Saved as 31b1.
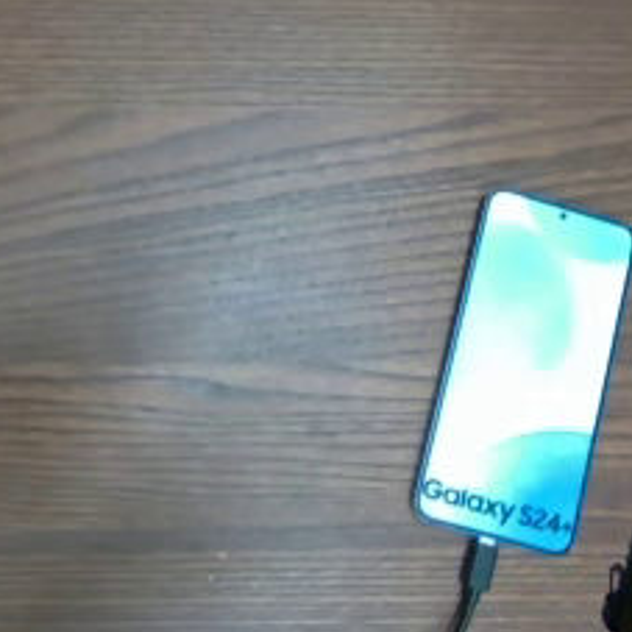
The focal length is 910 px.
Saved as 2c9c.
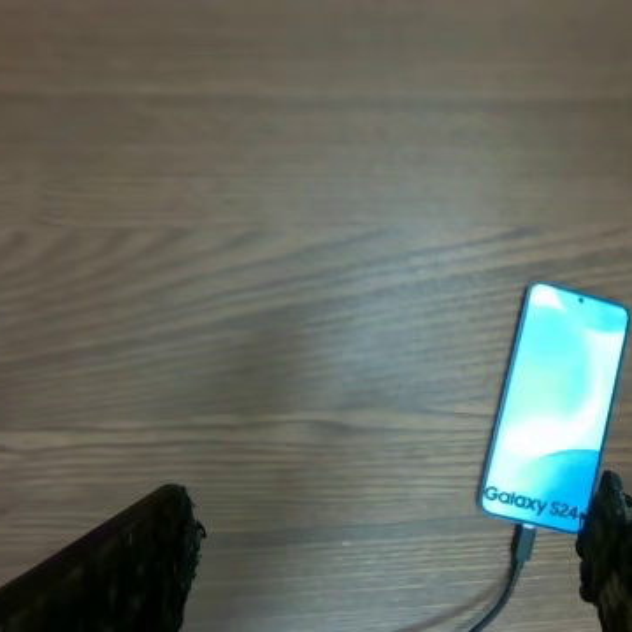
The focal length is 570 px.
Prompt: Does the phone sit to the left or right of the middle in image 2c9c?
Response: right

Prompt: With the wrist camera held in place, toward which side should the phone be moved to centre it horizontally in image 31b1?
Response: left

